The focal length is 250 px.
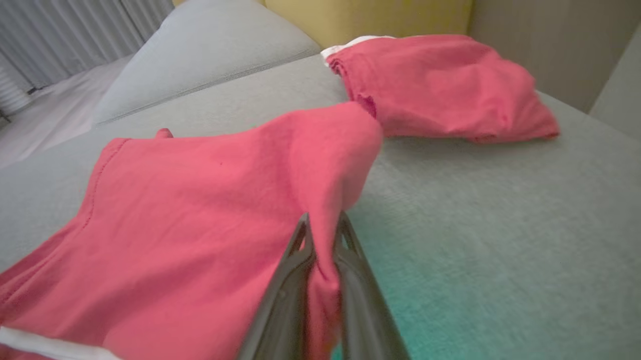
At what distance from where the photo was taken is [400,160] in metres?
0.18

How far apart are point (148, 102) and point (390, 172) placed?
54.8 centimetres

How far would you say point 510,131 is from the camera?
0.16 m

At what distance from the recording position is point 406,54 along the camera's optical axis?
18.8cm

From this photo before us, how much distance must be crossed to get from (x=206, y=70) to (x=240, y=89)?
0.28m

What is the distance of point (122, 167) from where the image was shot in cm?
17.6

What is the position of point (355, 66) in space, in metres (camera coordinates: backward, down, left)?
(-0.174, -0.095, -0.024)

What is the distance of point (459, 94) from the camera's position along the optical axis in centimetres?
17.6

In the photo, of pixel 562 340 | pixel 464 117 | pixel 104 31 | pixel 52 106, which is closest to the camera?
pixel 562 340

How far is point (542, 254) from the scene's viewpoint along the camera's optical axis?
12.5 cm

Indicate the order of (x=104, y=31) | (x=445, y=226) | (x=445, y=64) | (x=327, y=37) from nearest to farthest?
1. (x=445, y=226)
2. (x=445, y=64)
3. (x=327, y=37)
4. (x=104, y=31)

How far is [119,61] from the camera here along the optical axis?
261.9 cm

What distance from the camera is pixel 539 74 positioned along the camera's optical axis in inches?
18.62

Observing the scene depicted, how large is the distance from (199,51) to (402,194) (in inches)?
25.54

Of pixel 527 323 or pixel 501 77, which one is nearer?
pixel 527 323

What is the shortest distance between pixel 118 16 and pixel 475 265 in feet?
12.68

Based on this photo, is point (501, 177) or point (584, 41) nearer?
point (501, 177)

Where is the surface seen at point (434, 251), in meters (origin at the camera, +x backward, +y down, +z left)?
(-0.138, 0.028, -0.063)

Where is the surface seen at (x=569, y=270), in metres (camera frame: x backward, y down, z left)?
(-0.118, 0.035, -0.123)

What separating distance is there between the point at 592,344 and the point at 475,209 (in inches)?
3.10

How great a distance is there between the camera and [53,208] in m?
0.21

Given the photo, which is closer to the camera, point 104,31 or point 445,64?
point 445,64

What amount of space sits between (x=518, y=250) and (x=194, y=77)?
1.986 ft
